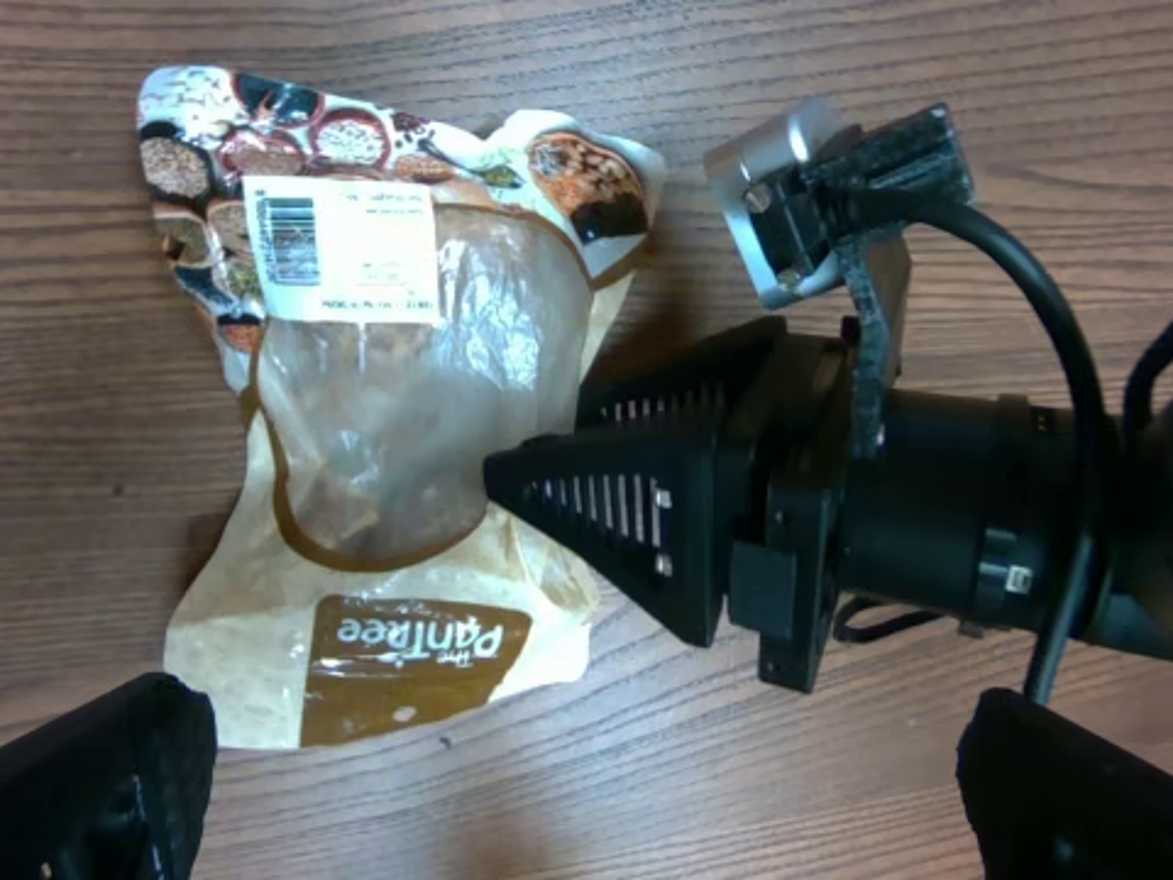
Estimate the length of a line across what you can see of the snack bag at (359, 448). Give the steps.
Actual size ≈ 20.7 cm
Edge pixels: (320, 744), (404, 114)
Size in pixels = √((404 - 320)² + (744 - 114)²) = 636 px
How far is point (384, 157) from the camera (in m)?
0.21
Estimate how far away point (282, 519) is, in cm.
25.9
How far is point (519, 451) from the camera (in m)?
0.23
